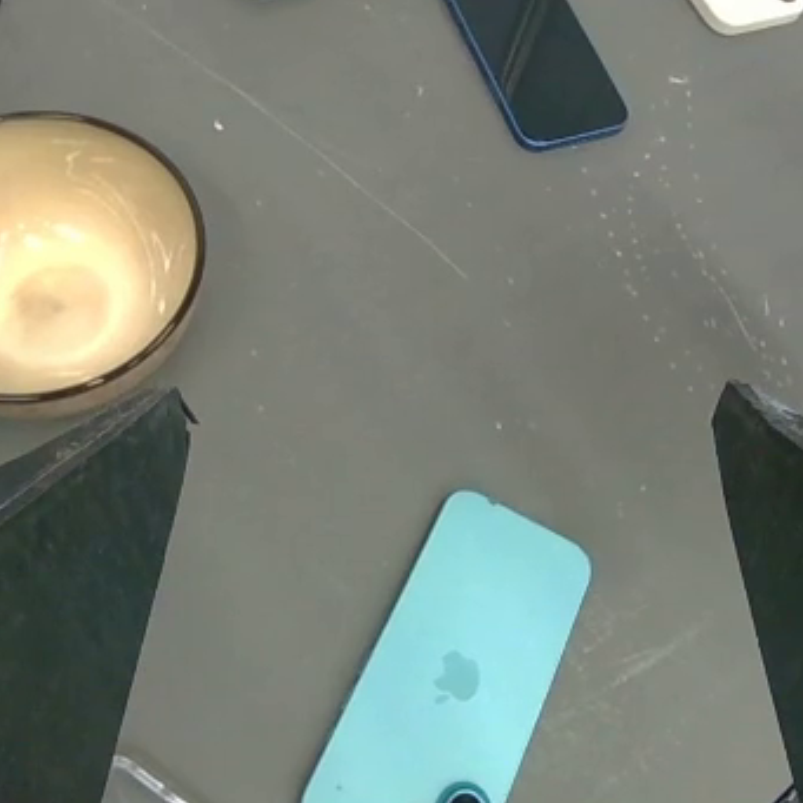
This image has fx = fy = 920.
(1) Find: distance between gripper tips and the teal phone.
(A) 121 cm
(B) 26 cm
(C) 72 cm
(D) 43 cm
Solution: (B) 26 cm
